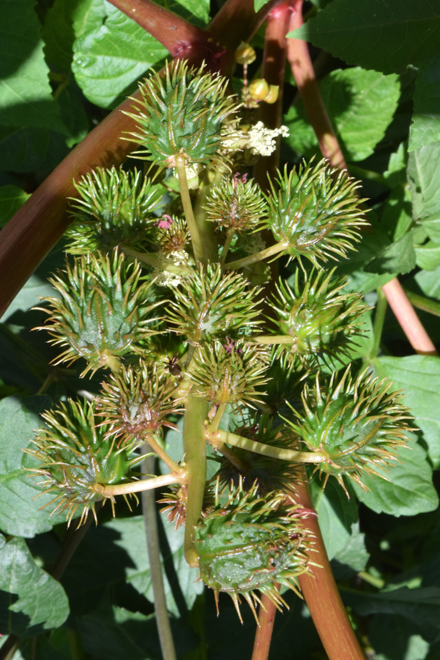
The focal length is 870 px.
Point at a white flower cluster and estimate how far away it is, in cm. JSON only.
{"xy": [264, 138], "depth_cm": 23.2}
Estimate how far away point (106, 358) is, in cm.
19.9
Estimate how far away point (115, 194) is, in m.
0.211
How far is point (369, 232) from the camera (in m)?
0.294
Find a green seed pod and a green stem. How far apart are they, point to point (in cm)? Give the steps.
Green seed pod: at (252, 546), depth ≈ 18.1 cm
Green stem: at (194, 469), depth ≈ 19.5 cm
Gap across the image ≈ 1.9 cm
Depth gap = 19.5 - 18.1 = 1.4 cm
Straight-line distance = √(gap across the image² + depth gap²) = √(1.9² + 1.4²) = 2.4 cm
